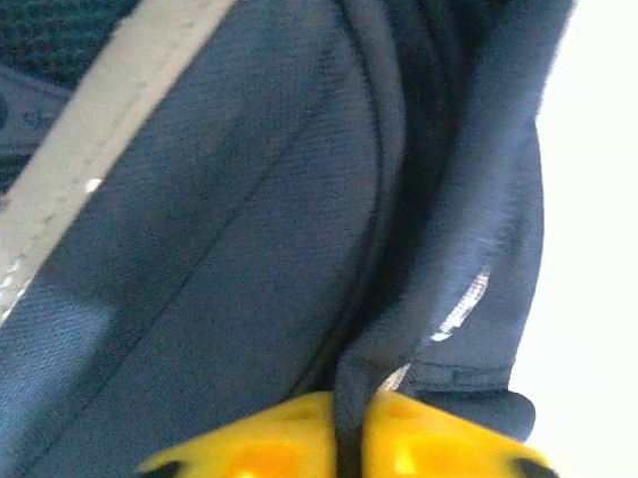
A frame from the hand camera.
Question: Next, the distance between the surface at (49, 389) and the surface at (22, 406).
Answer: 0.6 centimetres

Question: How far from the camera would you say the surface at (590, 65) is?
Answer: 12.5 centimetres

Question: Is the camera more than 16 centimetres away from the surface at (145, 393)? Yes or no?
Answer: no

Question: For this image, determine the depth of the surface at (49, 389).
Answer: 9.5 centimetres

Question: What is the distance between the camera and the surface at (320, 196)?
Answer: 9.6 centimetres

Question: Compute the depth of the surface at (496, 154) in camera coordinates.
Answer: 8.9 centimetres

